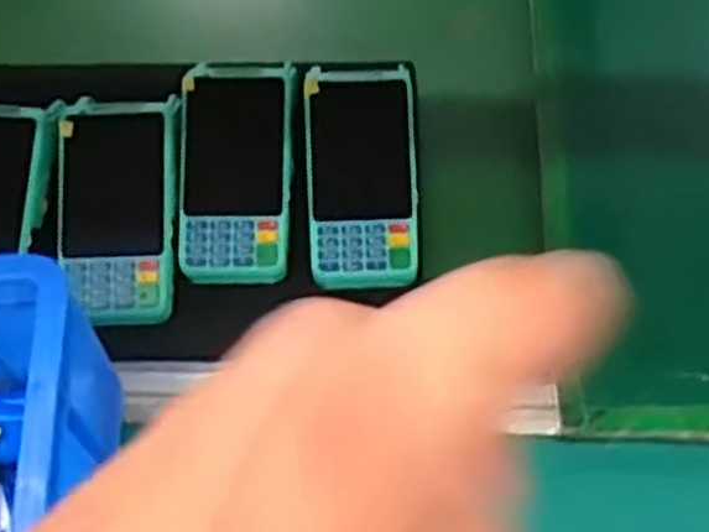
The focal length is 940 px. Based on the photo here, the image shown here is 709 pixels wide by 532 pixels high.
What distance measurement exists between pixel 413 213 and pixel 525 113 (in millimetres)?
154

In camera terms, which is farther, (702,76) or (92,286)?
(702,76)

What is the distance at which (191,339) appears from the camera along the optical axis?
0.653 metres

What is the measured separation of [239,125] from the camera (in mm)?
663

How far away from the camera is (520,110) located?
734 mm

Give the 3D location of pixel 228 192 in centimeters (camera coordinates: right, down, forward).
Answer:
(-8.7, -5.1, 65.5)

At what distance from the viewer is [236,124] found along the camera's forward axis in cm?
66.3

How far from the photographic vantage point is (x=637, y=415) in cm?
59.2

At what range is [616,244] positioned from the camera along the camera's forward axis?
2.265ft

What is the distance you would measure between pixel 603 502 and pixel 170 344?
30.8 cm

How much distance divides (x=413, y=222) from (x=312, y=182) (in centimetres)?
7.6

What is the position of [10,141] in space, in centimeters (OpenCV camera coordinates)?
(-23.3, -8.4, 65.2)

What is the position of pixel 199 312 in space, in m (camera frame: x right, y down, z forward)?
(-0.106, 0.032, 0.655)

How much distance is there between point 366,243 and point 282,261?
59 millimetres

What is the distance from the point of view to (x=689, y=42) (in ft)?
2.494

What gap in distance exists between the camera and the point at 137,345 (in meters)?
0.636

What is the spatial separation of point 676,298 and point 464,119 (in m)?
0.210

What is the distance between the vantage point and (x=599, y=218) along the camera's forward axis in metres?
0.694

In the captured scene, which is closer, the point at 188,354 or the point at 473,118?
the point at 188,354

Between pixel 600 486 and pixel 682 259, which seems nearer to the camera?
pixel 600 486

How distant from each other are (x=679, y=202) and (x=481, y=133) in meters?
0.160
